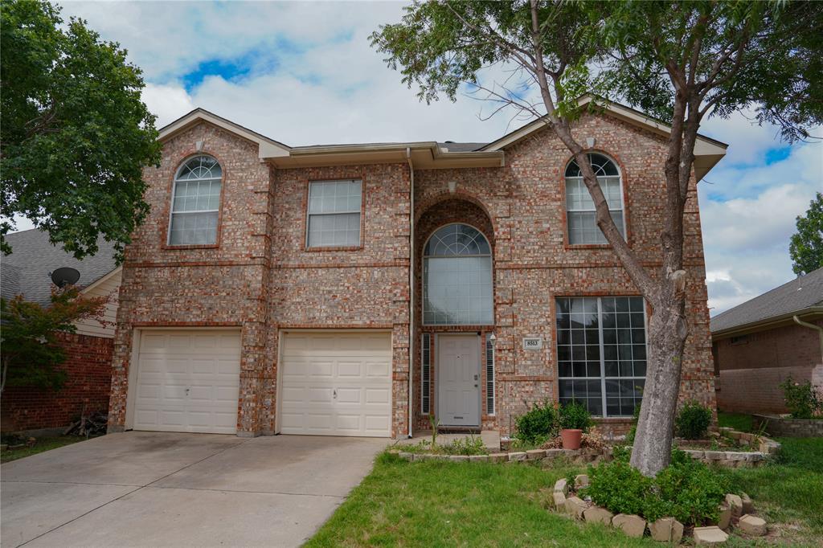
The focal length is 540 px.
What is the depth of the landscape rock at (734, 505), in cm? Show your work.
Endpoints: (728, 493), (740, 516)
True span ≈ 28.6 cm
Apparent span = √((740 − 728)² + (516 − 493)²) = 26 px
Distance from the camera = focal length × true span ÷ apparent span = 540 × 28.6 ÷ 26 = 594.0 cm
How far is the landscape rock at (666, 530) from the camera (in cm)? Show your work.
Endpoints: (648, 528), (684, 528)
True span ≈ 36.7 cm
Apparent span = 684 − 648 = 36 px
Distance from the camera = focal length × true span ÷ apparent span = 540 × 36.7 ÷ 36 = 550.5 cm
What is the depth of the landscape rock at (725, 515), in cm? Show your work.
Endpoints: (725, 504), (723, 530)
True span ≈ 27.9 cm
Apparent span = √((725 − 723)² + (530 − 504)²) = 26 px
Distance from the camera = focal length × true span ÷ apparent span = 540 × 27.9 ÷ 26 = 579.5 cm
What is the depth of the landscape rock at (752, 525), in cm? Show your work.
Endpoints: (736, 525), (767, 525)
True span ≈ 32.2 cm
Apparent span = 767 − 736 = 31 px
Distance from the camera = focal length × true span ÷ apparent span = 540 × 32.2 ÷ 31 = 560.9 cm
